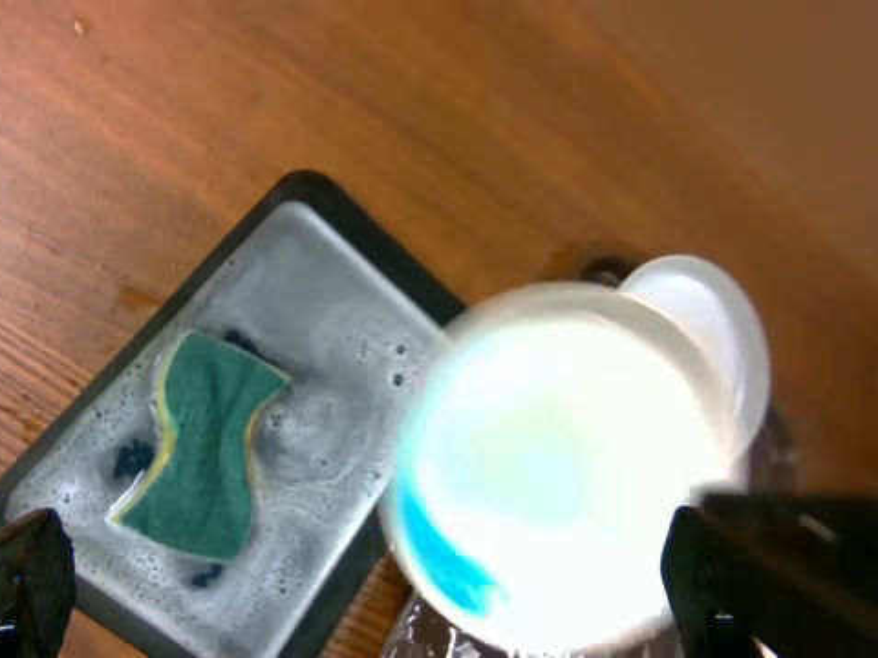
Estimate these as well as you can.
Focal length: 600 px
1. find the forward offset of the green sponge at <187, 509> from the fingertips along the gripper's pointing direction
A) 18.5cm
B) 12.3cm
A) 18.5cm
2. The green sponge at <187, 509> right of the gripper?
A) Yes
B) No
B) No
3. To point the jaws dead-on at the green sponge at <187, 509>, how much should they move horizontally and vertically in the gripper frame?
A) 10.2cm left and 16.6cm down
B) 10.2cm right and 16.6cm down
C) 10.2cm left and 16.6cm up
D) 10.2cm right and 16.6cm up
A) 10.2cm left and 16.6cm down
